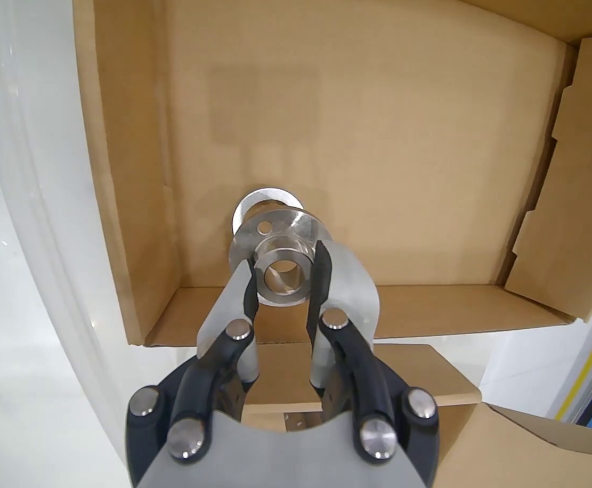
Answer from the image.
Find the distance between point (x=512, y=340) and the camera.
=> 28.7cm
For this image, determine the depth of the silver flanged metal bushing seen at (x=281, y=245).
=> 11.8cm
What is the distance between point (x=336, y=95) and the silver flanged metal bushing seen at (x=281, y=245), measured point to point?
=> 11.8cm
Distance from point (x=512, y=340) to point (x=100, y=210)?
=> 40.5cm
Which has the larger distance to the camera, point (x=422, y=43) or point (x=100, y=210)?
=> Point (x=422, y=43)
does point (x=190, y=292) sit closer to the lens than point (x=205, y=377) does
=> No
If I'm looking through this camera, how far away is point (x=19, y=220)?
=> 16.6cm
